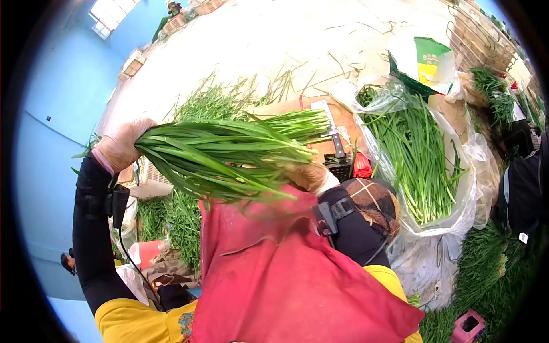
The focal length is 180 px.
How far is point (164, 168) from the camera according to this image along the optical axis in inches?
9.32

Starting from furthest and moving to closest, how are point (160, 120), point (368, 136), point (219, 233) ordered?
point (160, 120) > point (368, 136) > point (219, 233)

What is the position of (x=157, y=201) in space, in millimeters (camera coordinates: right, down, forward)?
(-964, 226, 1057)

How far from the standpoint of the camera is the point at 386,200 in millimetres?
388

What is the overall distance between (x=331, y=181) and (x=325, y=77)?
3.183ft

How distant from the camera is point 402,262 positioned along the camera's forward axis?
64.6cm

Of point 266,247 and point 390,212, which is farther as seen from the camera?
point 390,212

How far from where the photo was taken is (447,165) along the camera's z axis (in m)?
0.445

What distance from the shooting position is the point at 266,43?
1.369 metres

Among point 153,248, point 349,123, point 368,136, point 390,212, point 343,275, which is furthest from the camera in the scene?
point 153,248

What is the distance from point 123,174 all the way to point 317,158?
1406 millimetres

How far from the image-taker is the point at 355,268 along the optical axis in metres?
0.230

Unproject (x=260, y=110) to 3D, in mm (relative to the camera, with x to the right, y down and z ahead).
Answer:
(-115, -280, 762)

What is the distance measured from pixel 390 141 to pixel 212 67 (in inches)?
70.72

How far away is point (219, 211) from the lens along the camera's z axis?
46.8 centimetres

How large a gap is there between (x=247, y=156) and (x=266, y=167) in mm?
49

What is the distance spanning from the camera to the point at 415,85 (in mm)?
482

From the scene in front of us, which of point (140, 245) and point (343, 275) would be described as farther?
point (140, 245)

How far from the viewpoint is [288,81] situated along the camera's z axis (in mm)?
1131

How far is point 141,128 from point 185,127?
0.256ft

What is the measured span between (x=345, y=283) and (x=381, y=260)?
115 mm

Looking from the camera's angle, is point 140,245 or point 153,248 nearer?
point 140,245

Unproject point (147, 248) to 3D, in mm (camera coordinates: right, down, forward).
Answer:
(-951, 526, 845)
